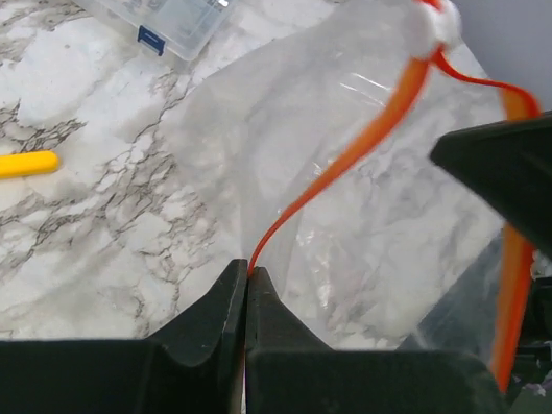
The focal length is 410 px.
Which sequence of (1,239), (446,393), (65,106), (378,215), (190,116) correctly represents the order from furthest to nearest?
(378,215), (190,116), (65,106), (1,239), (446,393)

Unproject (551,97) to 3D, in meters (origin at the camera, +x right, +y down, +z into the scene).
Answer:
(0.414, -0.164, 0.629)

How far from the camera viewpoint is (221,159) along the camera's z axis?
428 millimetres

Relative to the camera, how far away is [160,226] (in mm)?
383

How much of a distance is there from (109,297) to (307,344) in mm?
315

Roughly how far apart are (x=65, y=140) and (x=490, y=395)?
40.6 centimetres

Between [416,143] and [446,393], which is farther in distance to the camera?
[416,143]

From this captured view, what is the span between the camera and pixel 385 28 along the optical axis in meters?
0.579

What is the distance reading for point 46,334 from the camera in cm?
32.2

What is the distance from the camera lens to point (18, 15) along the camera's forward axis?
1.262 feet

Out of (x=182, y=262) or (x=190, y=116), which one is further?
(x=190, y=116)

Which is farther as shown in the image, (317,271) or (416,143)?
(416,143)

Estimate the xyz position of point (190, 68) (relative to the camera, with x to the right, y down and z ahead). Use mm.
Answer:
(-92, -149, 443)

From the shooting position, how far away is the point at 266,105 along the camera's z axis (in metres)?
0.469

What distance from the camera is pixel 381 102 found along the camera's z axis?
53.2 cm

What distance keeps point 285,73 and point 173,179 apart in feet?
0.639

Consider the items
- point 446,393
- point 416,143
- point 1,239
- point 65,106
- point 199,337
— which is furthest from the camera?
point 416,143

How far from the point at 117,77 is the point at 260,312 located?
381mm

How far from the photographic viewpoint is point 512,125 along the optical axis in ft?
0.516

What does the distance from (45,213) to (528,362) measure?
576mm

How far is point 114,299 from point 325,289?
212mm

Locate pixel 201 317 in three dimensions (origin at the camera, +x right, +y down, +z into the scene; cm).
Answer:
(-1.7, 2.5, 9.1)

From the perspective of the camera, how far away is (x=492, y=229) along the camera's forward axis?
1.838 feet
